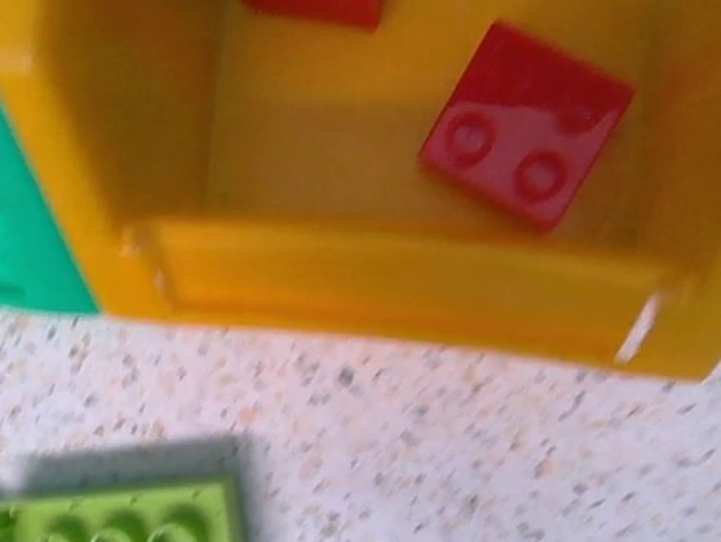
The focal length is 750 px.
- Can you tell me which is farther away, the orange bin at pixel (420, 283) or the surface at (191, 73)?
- The surface at (191, 73).
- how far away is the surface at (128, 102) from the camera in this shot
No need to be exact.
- 13 centimeters.
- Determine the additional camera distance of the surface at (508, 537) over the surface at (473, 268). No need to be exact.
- 4 centimeters.
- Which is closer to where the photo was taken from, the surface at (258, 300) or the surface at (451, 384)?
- The surface at (258, 300).
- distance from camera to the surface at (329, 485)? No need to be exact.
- 18 centimeters.
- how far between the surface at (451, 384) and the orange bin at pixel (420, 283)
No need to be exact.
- 5 centimeters.
